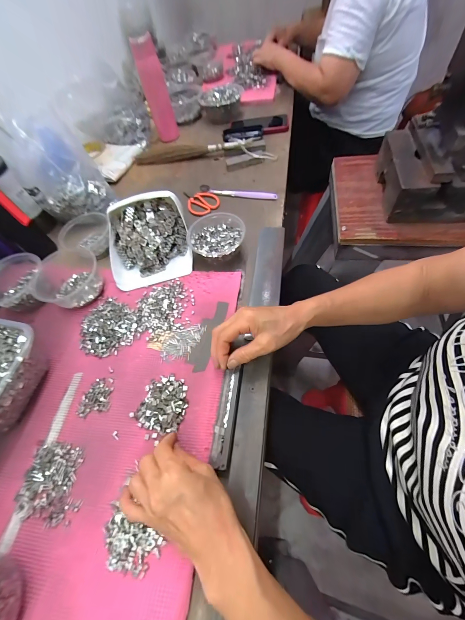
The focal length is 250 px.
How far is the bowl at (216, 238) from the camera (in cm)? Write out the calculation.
Edge pixels: (188, 235), (244, 235)
Physical span ≈ 10.5 cm
Span in pixels = 244 - 188 = 56 px
Distance from the camera = focal length · physical span / span in pixels = 250 · 10.5 / 56 = 46.9 cm
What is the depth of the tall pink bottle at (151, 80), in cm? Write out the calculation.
Edge pixels: (139, 36), (171, 141)
Physical span ≈ 30.0 cm
Span in pixels = √((171 - 139)² + (141 - 36)²) = 110 px
Distance from the camera = focal length · physical span / span in pixels = 250 · 30.0 / 110 = 68.2 cm
